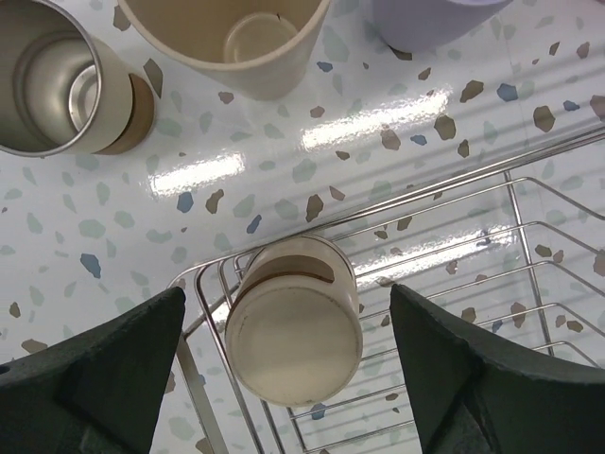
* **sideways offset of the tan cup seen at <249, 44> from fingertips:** Left: 32 mm.
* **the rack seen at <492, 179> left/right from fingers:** Right: 144 mm.
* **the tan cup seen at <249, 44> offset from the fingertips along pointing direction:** 187 mm.
